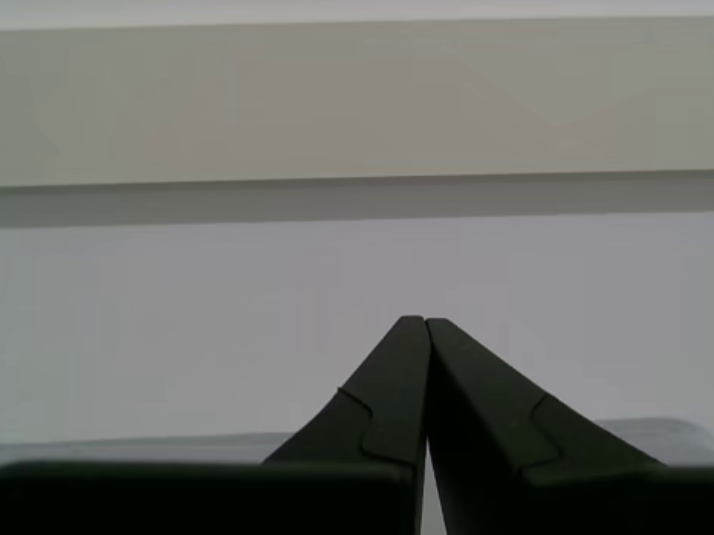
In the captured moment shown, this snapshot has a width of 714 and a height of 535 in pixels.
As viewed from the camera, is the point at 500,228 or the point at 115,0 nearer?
the point at 115,0

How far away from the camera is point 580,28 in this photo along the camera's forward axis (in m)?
0.395

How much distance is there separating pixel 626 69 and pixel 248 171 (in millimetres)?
284

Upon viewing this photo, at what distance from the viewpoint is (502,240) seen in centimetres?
50.0

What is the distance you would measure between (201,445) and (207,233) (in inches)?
8.48

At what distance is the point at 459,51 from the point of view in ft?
1.325

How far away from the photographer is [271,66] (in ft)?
1.359

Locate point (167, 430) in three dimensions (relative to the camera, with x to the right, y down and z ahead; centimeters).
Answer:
(-18.1, 15.5, 58.1)

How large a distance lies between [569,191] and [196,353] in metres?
0.360

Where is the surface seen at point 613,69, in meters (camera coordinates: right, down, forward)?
(0.181, -0.140, 0.404)

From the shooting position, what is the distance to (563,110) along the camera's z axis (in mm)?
418

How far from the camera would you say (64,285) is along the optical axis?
1.747ft

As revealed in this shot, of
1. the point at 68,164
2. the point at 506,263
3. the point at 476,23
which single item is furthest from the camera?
the point at 506,263

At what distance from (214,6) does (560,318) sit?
1.257 feet

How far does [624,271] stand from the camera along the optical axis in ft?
1.655

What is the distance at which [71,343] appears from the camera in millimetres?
556

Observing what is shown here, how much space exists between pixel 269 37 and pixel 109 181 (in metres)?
0.167

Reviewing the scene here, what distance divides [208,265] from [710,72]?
419 millimetres

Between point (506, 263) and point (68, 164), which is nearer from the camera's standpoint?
point (68, 164)

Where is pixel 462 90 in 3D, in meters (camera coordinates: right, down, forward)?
(0.075, -0.126, 0.415)

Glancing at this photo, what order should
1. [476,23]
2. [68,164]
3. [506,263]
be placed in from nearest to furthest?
1. [476,23]
2. [68,164]
3. [506,263]

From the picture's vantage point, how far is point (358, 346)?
1.795 feet

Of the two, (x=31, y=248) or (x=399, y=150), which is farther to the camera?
(x=31, y=248)
